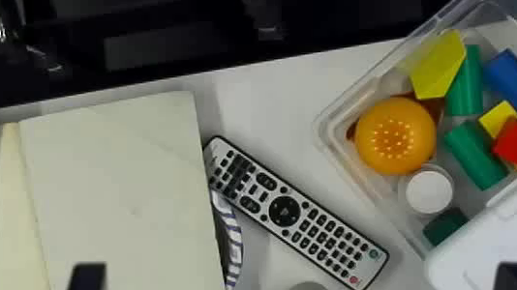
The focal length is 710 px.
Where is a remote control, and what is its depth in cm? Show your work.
Position in the image: (267, 198)
Edges: (204, 157), (376, 275)
Size in pixels = √((376 - 204)² + (275 - 157)²) = 209 px
True size ≈ 20.0 cm
Distance = focal length · true size / size in pixels = 710 · 20.0 / 209 = 67.9 cm
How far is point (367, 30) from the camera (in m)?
0.698
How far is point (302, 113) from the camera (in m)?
0.693
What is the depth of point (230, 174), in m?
0.694
